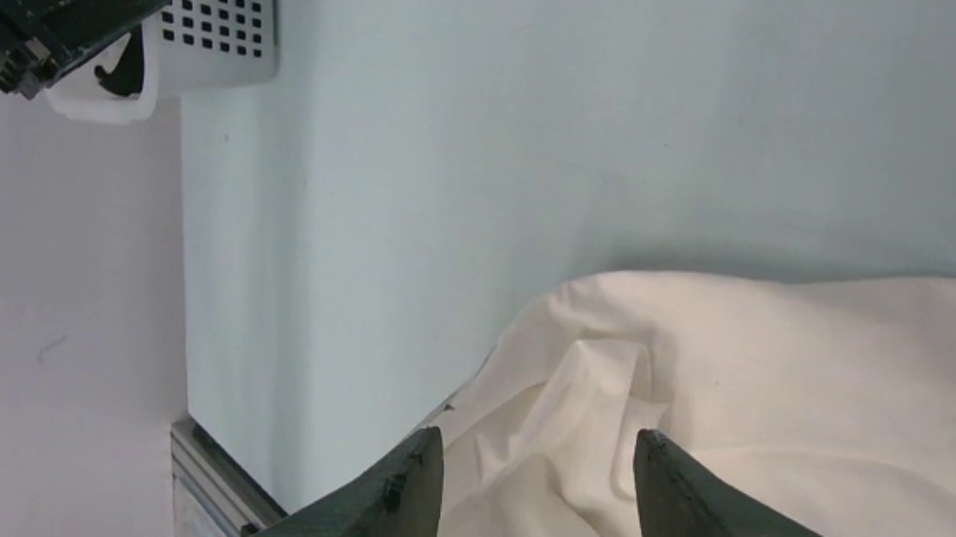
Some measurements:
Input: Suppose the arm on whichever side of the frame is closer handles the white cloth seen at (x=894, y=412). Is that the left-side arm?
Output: no
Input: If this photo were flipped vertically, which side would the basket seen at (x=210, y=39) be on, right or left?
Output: left
